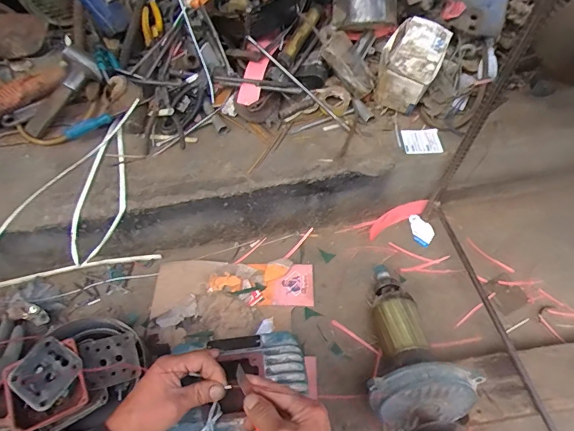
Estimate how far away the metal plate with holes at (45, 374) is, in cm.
60.7
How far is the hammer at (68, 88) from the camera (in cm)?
84.0
